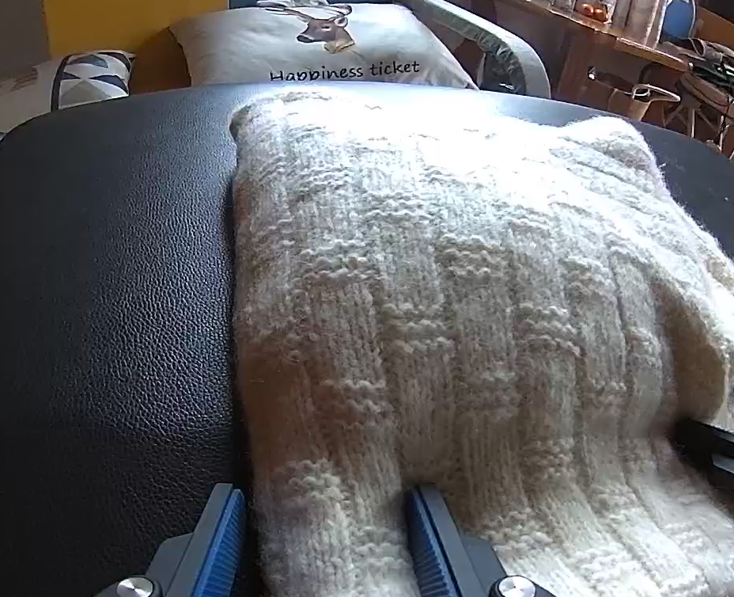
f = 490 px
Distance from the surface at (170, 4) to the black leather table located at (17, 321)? 36.0 in
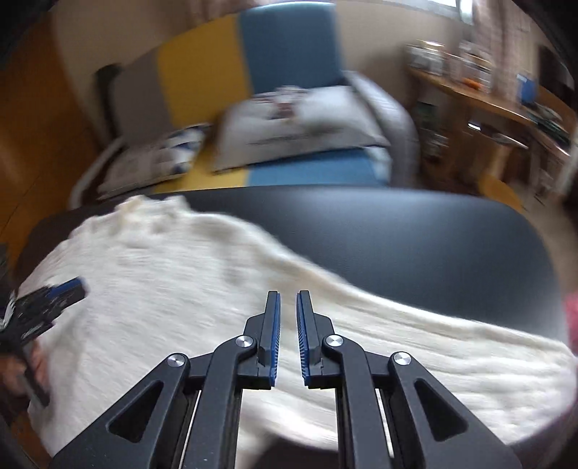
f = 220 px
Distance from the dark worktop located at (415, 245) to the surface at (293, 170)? 18.5 in
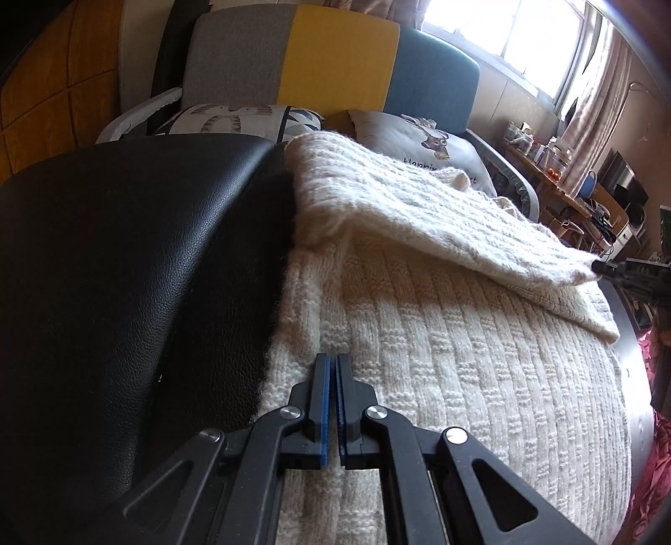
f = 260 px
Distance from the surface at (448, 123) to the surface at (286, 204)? 38.2 in
